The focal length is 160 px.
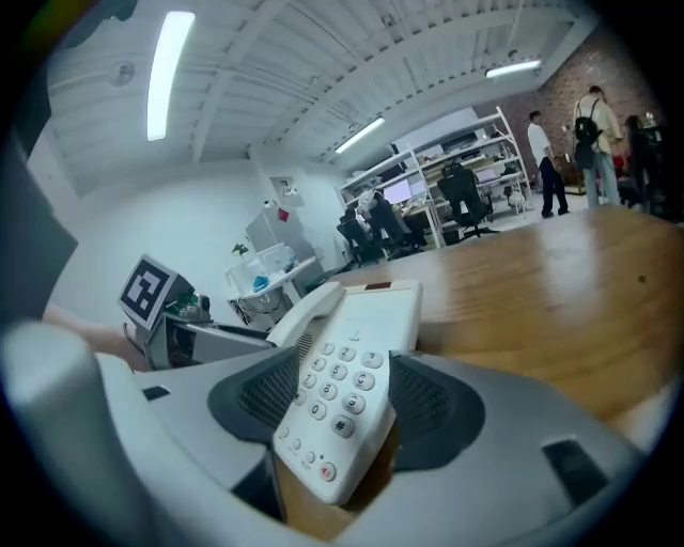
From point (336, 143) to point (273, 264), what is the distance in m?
3.52

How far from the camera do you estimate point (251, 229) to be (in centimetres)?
188.2

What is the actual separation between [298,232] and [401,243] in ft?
4.75

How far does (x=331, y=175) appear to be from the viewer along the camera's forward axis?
3.65m

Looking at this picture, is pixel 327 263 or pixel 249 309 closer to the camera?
pixel 249 309

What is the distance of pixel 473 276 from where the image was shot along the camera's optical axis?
239mm

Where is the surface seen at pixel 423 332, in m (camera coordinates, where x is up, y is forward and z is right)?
(-0.082, 0.191, 0.105)

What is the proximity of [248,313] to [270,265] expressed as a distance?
0.96 m

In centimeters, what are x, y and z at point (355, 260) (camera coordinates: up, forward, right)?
(22.7, 348.9, 24.4)

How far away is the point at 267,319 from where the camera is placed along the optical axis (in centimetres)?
181.3

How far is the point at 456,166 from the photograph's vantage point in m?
1.46

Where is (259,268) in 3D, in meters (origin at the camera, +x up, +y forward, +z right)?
(0.015, 1.204, -0.685)

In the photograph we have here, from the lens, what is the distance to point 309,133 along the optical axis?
2.44m

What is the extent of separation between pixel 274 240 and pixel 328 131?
8.666 ft

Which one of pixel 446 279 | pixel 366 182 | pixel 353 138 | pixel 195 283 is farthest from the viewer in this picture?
pixel 366 182

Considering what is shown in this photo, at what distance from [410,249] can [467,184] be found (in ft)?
4.61

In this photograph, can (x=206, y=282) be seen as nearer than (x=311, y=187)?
Yes

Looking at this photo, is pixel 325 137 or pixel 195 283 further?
pixel 325 137

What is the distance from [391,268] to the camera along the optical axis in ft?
1.46

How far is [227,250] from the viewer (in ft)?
5.87

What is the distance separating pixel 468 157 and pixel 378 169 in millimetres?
1853

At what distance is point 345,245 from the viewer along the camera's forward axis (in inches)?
135.37

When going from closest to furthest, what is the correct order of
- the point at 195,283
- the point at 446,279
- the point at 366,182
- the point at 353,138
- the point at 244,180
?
the point at 446,279 → the point at 195,283 → the point at 244,180 → the point at 353,138 → the point at 366,182
